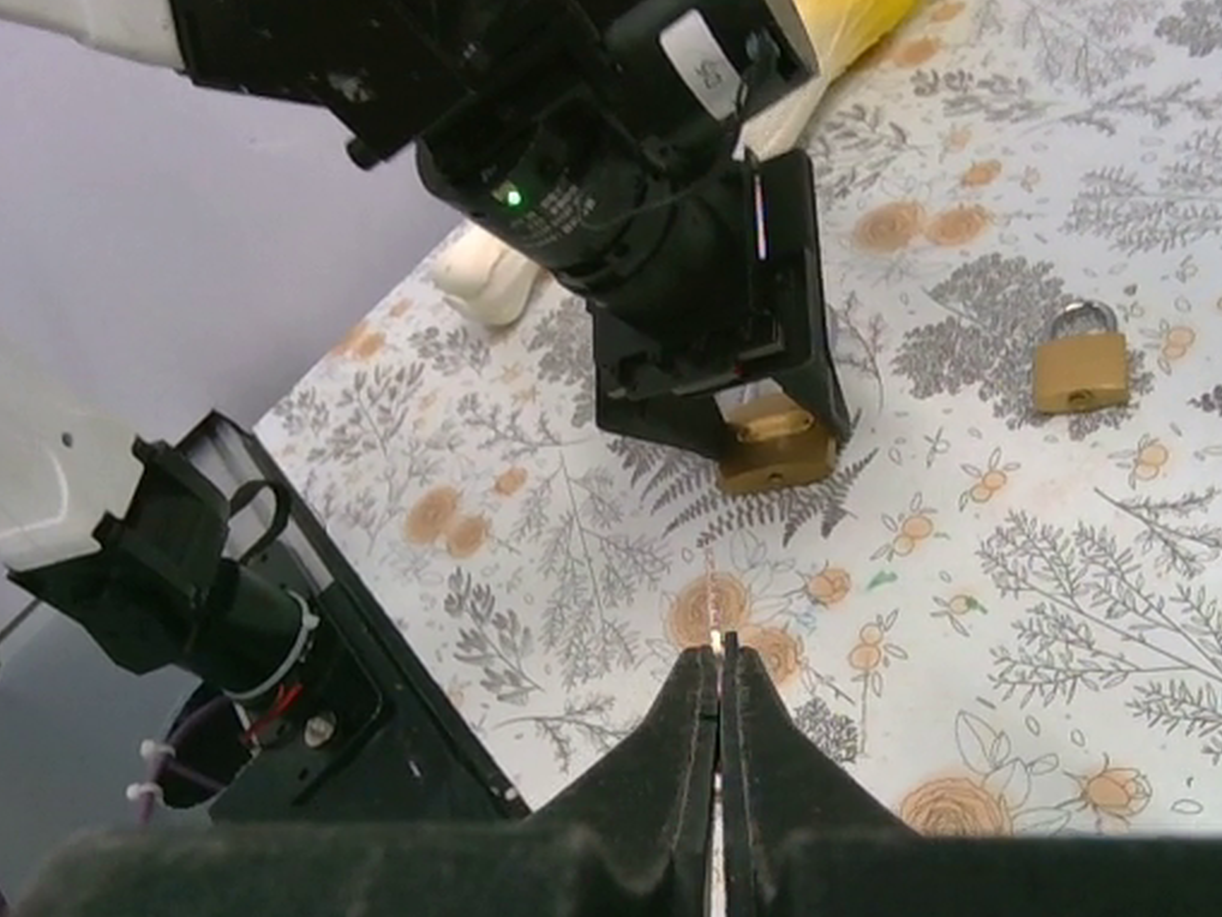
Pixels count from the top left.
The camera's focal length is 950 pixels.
The brass padlock seen at (1079,363) has a width of 0.04 meters.
Along the camera's viewing axis, the brass padlock seen at (1079,363) is 0.38 meters out.
